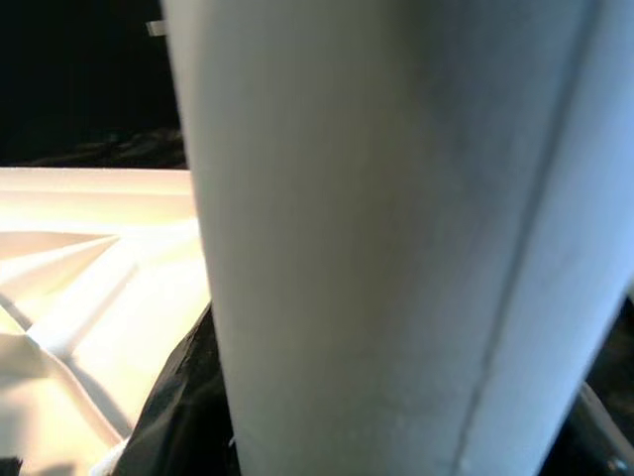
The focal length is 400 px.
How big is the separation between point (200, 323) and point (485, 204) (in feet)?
0.178

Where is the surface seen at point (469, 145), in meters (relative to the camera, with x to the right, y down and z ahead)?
(0.017, -0.009, 0.044)

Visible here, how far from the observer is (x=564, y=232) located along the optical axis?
0.163ft

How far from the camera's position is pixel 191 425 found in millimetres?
58

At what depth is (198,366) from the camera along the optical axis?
6.5 cm

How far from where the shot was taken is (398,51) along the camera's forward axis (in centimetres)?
4.1

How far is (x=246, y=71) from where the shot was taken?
0.144ft

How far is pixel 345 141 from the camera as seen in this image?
4.5 centimetres

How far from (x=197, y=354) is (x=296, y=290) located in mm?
25

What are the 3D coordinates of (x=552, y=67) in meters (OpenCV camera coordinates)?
(0.025, -0.017, 0.042)

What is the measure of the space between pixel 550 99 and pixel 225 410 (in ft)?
0.200

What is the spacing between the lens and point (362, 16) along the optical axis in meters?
0.040

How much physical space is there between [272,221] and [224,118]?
1.4cm

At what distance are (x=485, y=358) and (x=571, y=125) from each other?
0.032 metres

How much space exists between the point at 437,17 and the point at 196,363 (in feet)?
0.195

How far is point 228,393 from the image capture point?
62mm

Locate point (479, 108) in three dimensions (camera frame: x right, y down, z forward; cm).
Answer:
(1.8, -1.3, 4.3)

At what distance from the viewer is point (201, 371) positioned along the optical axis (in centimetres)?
6.4
